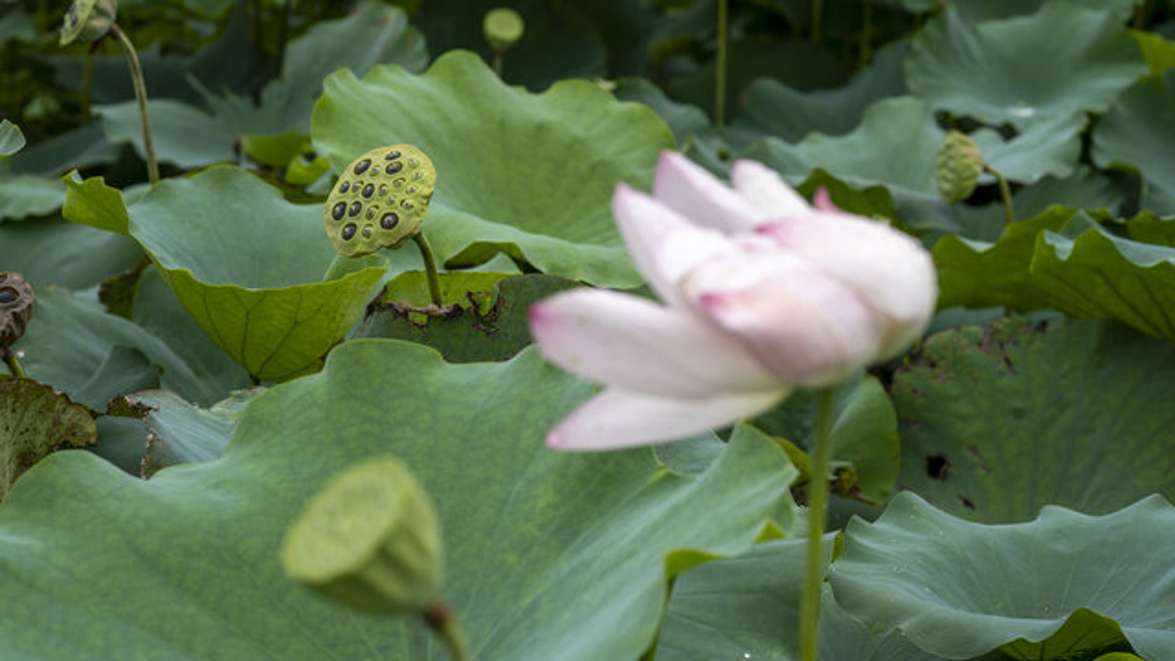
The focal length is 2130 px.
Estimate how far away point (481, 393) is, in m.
1.48
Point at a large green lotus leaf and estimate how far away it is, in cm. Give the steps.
Location: (503, 162)
Endpoints: (324, 96), (647, 184)
Apparent span = √((647 − 324)² + (184 − 96)²) = 335 px
Actual span ≈ 35.1 cm
Distance from the camera = focal length × actual span ÷ apparent span = 2130 × 35.1 ÷ 335 = 223.2 cm
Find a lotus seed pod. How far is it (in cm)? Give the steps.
Location: (369, 540)
Endpoints: (298, 518), (439, 562)
Apparent span = √((439 − 298)² + (562 − 518)²) = 148 px
Actual span ≈ 7.2 cm
Distance from the camera = focal length × actual span ÷ apparent span = 2130 × 7.2 ÷ 148 = 103.6 cm
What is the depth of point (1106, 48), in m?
3.00
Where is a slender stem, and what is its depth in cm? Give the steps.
Location: (140, 100)
Endpoints: (116, 24), (156, 182)
Apparent span = √((156 − 116)² + (182 − 24)²) = 163 px
Actual span ≈ 16.6 cm
Distance from the camera = focal length × actual span ÷ apparent span = 2130 × 16.6 ÷ 163 = 216.9 cm
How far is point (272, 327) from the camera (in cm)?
185.3
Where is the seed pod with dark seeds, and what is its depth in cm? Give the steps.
Location: (379, 201)
Endpoints: (335, 245), (426, 156)
Apparent span = √((426 − 335)² + (245 − 156)²) = 127 px
Actual span ≈ 10.0 cm
Distance from the camera = focal length × actual span ÷ apparent span = 2130 × 10.0 ÷ 127 = 167.7 cm
